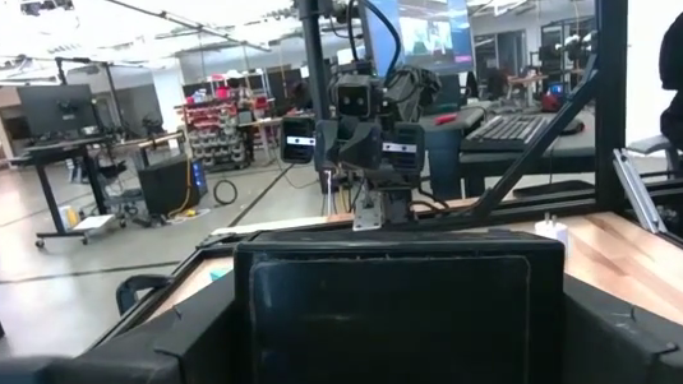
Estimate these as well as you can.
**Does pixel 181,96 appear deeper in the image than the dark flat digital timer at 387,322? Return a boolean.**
true

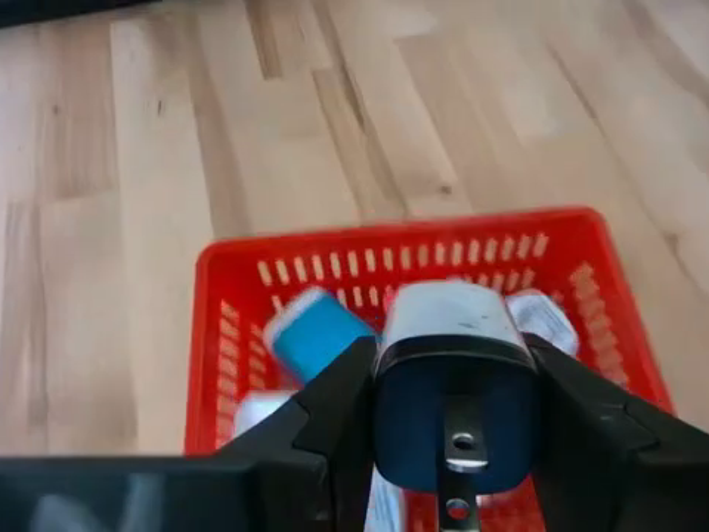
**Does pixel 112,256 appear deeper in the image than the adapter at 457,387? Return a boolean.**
true

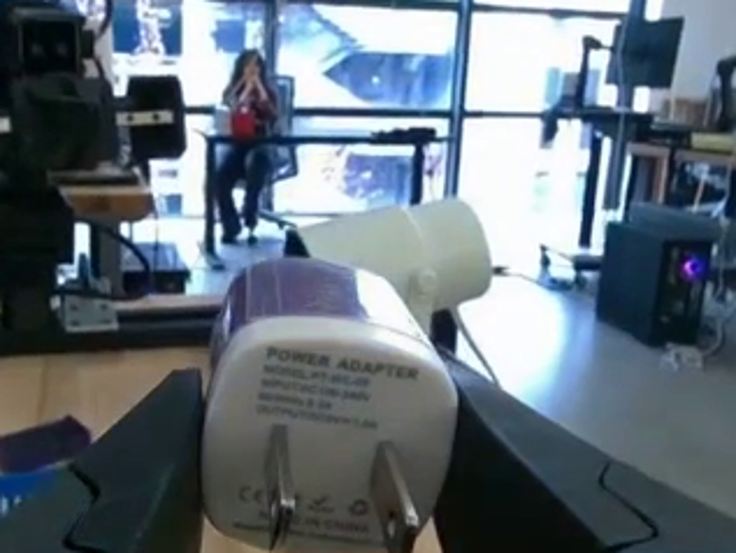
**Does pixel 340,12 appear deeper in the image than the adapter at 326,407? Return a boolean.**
true

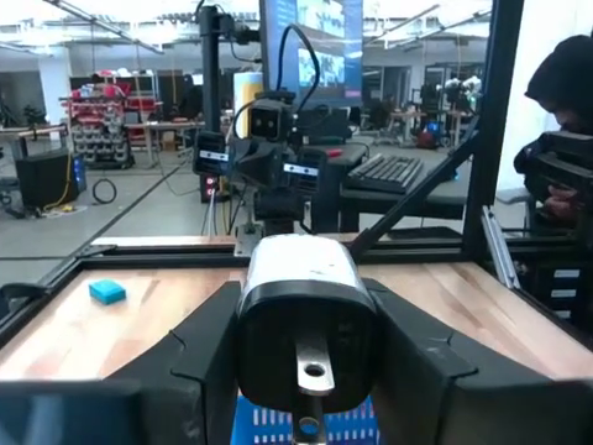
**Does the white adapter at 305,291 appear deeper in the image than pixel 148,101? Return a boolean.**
false

